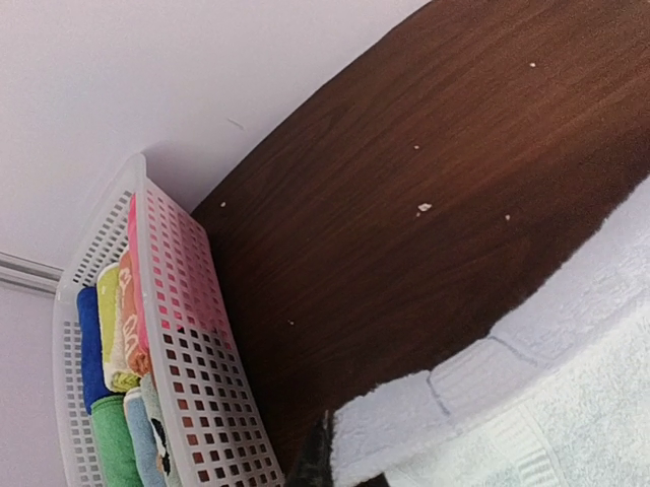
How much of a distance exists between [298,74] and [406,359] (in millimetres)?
261

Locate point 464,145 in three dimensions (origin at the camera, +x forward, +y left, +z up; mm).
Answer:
(211, -88, 73)

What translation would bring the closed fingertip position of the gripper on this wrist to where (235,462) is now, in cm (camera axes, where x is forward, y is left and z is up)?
(8.0, 6.0, -7.2)

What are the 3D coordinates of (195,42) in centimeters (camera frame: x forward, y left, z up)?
(22.7, 11.3, 17.4)

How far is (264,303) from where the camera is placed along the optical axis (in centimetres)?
27.2

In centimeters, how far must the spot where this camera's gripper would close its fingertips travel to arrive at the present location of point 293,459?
16.3

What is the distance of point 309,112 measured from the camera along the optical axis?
0.30 metres

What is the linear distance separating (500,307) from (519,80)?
0.525 feet

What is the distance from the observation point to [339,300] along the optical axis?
234mm

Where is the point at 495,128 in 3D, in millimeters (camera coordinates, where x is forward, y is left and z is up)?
(201, -108, 84)

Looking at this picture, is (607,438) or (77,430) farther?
(77,430)

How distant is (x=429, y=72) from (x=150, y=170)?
28.0 centimetres

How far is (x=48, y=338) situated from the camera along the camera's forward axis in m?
0.32

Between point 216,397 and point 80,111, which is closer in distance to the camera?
point 216,397

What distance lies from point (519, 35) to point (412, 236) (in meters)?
0.19

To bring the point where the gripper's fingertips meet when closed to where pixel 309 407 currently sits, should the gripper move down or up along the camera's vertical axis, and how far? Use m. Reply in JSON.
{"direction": "down", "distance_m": 0.055}

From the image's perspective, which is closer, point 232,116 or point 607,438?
point 607,438

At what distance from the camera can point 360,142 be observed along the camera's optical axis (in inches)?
10.29

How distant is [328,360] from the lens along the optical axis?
22.6cm

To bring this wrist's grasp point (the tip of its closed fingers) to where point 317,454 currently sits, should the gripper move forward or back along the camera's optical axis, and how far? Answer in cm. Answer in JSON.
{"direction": "back", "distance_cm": 2.2}

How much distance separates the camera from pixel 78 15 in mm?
164

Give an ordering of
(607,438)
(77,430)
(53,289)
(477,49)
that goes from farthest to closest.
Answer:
(53,289) > (77,430) > (477,49) > (607,438)

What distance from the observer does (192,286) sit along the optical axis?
0.821ft

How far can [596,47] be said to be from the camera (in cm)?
16.6

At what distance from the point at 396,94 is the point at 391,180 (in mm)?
79

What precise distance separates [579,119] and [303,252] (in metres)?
0.22

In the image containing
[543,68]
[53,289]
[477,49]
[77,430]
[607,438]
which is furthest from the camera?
[53,289]
